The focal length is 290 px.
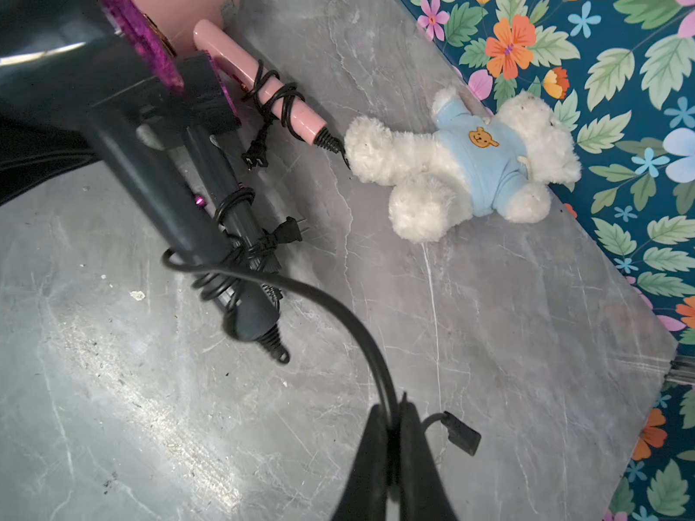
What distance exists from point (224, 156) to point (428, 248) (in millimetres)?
272

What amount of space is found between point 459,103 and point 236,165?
0.30m

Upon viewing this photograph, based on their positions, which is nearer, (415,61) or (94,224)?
(94,224)

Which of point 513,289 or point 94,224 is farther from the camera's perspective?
point 513,289

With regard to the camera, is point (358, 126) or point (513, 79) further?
point (513, 79)

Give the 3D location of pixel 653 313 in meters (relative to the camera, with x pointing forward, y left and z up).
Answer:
(0.456, -0.545, -0.090)

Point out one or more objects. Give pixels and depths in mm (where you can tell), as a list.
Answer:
- plug (290,231): 332 mm
- cord (338,308)

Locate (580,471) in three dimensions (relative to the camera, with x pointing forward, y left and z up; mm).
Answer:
(389, -338, -286)

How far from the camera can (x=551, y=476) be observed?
1.248ft

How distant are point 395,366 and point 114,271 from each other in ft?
1.08

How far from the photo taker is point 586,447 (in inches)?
15.60

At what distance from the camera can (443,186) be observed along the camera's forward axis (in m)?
0.27

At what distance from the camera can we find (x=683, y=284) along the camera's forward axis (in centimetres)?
38.8

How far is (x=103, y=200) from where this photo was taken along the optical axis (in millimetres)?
352

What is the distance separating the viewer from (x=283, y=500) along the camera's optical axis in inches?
13.08

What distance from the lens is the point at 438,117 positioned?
39.0 centimetres

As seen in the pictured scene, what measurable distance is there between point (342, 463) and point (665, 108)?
0.54m

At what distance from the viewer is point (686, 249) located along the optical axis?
1.172 ft
